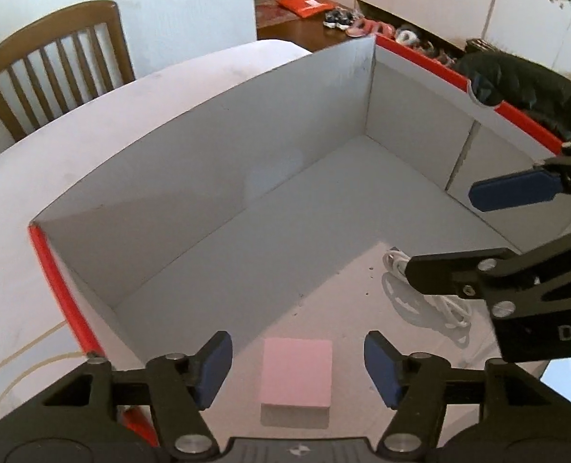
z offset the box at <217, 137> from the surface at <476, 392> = 0.141 m.
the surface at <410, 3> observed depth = 1.731 m.
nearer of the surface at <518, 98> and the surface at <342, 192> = The surface at <342, 192>.
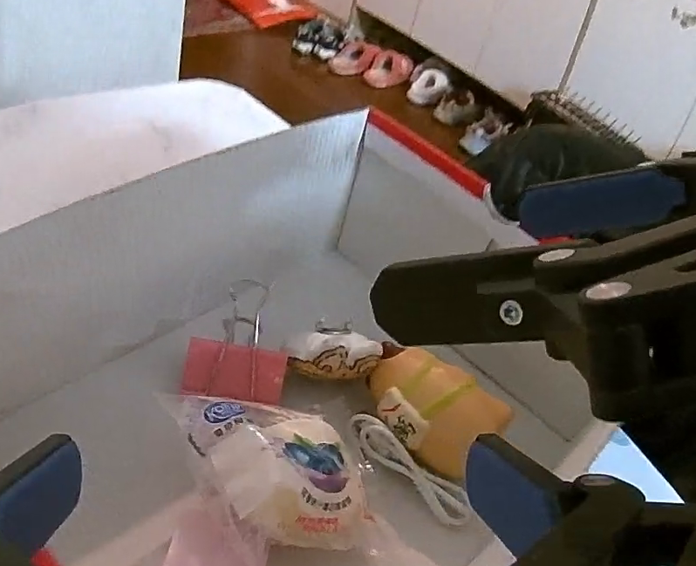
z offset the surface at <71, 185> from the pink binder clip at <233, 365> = 0.109 m.
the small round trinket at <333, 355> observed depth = 0.317 m.
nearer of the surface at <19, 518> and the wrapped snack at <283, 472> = The surface at <19, 518>.
